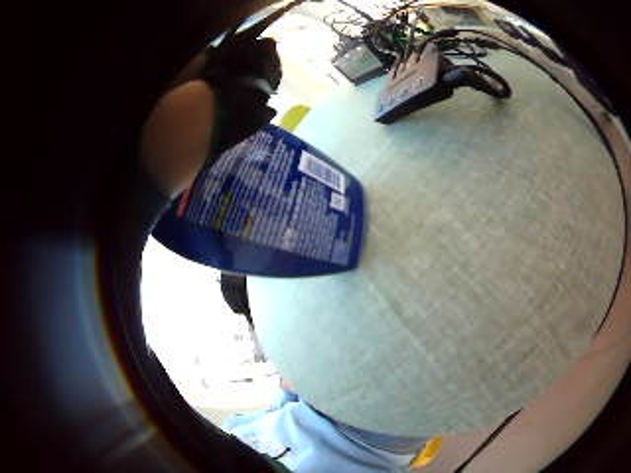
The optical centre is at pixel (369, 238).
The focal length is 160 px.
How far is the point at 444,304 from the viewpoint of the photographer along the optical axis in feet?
0.261

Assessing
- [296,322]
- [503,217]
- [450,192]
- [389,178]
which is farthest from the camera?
[296,322]

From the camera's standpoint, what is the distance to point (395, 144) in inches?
5.02

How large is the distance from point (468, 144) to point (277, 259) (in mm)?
141

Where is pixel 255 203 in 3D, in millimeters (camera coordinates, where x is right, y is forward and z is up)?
(-56, 65, 17)

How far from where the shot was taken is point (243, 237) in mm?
61

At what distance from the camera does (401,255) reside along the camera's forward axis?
0.340ft

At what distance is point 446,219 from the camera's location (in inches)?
3.52

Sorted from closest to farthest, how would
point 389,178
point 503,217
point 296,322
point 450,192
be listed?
point 503,217, point 450,192, point 389,178, point 296,322

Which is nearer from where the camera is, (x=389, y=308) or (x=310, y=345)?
(x=389, y=308)

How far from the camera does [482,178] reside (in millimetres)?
79

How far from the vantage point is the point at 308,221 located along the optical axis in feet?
0.291

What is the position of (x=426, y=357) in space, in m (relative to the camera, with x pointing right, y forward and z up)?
(0.034, 0.076, -0.072)

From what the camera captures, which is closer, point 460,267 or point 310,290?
point 460,267

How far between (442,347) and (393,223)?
0.087 m

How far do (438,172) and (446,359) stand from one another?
4.67 inches

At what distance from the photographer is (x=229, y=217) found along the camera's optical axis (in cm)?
5.5

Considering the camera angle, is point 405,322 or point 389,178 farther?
point 389,178

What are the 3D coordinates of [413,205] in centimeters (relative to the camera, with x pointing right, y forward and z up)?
(2.9, 10.6, 2.2)

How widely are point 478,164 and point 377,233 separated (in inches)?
3.39

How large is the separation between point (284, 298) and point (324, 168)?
0.600 feet

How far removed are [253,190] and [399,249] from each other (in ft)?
0.304

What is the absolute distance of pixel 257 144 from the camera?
64mm
